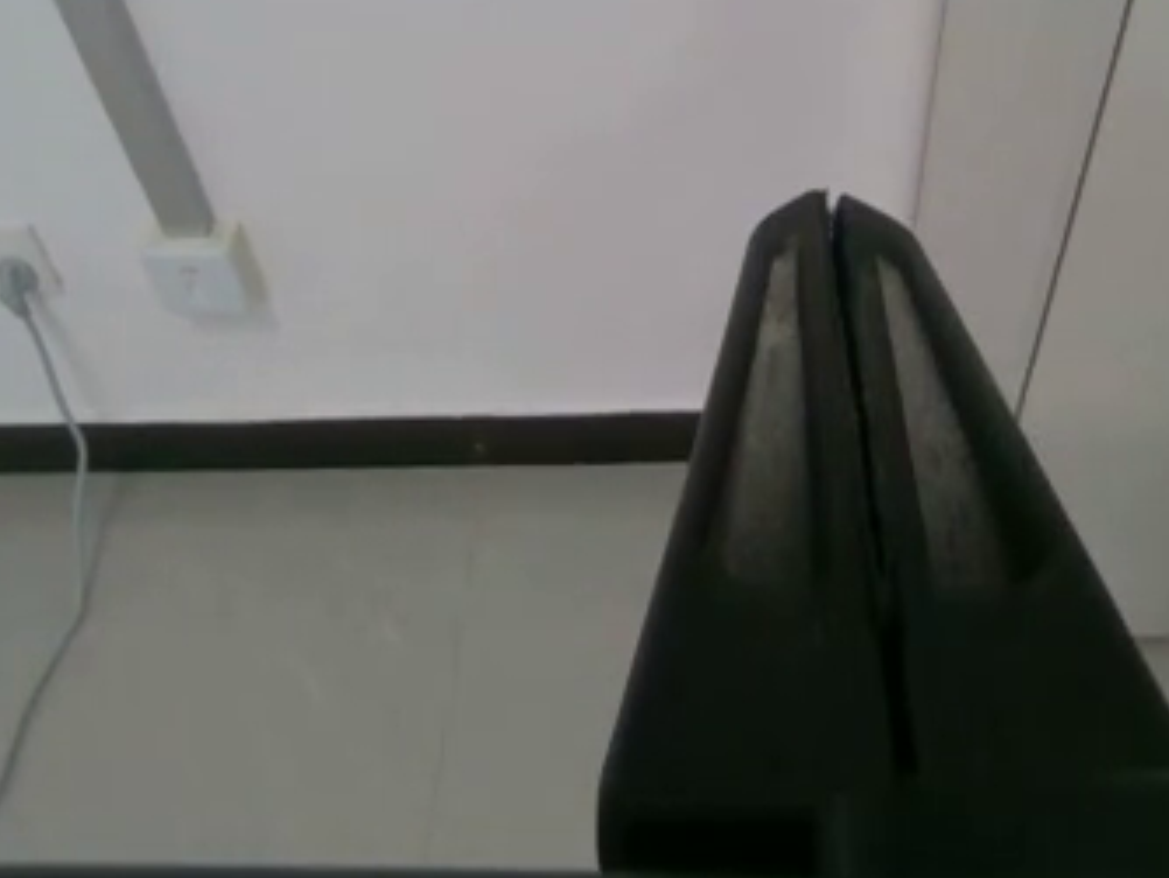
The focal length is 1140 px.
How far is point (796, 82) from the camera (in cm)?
72.5
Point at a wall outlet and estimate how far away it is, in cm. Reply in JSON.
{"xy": [201, 267], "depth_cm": 77.5}
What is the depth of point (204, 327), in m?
0.847
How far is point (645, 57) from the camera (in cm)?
71.0
